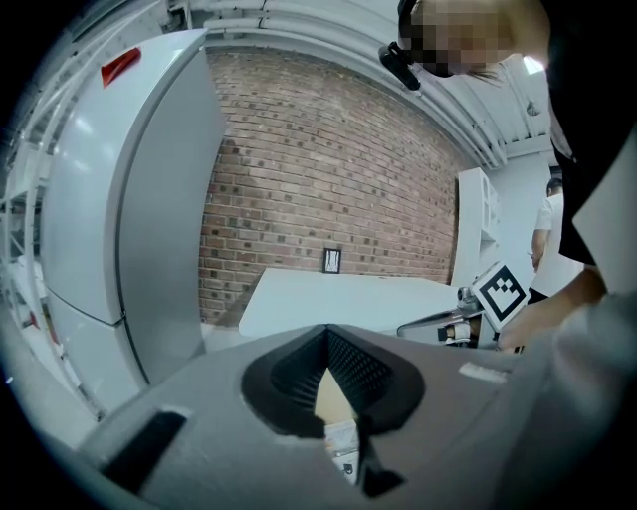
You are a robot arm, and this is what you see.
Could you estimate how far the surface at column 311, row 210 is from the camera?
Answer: 86.6 centimeters
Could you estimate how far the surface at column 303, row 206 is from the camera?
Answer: 85.1 centimeters
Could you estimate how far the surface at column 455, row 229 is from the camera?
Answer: 134.5 centimeters
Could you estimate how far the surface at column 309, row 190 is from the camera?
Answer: 85.2 centimeters
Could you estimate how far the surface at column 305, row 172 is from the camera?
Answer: 83.4 centimeters
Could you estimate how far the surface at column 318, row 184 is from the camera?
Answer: 86.4 centimeters
